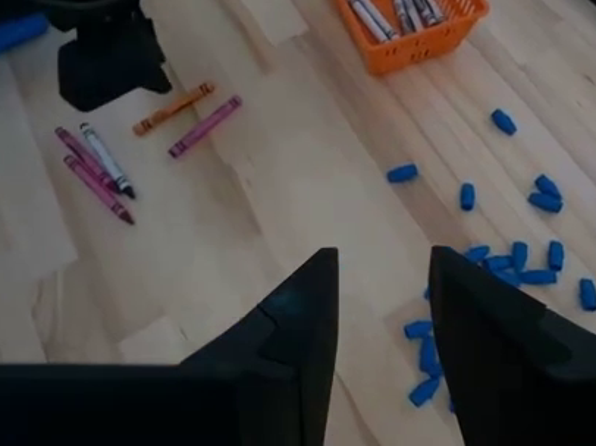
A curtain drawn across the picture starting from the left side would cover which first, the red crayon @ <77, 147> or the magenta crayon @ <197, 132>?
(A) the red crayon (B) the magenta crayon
A
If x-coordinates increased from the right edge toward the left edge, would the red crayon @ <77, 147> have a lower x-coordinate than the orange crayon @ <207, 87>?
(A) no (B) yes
A
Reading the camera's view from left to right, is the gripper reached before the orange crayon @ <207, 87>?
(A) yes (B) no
B
